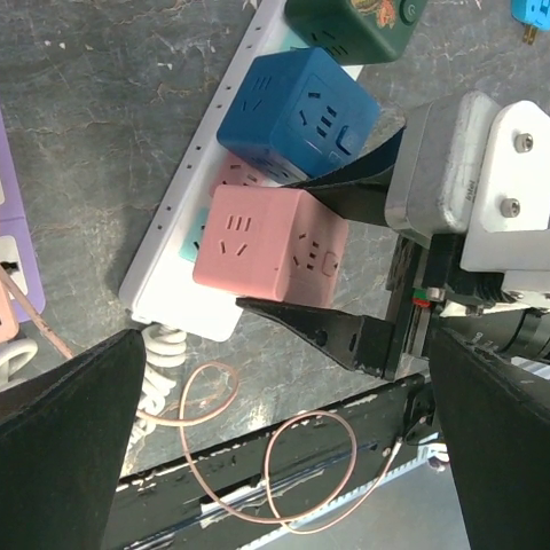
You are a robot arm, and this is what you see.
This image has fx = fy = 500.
- Scanning this photo from bottom to top, which of the blue cube plug at (301, 117) or the dark green cube plug at (362, 29) do you reach last?
- the dark green cube plug
- Taking x to grow rightward, would the offset dx = x_centre - x_object for the dark green cube plug at (362, 29) be negative or positive?
- negative
